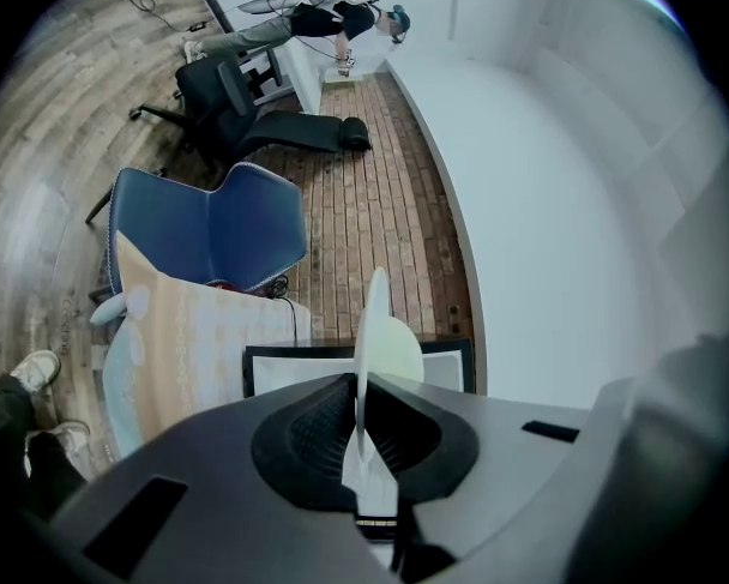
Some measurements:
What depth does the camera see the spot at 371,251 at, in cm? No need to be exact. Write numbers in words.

Seventy-eight centimetres.

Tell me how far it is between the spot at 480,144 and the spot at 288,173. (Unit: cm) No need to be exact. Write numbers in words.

One hundred eight centimetres.

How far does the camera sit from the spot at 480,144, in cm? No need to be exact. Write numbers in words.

Sixty-eight centimetres.

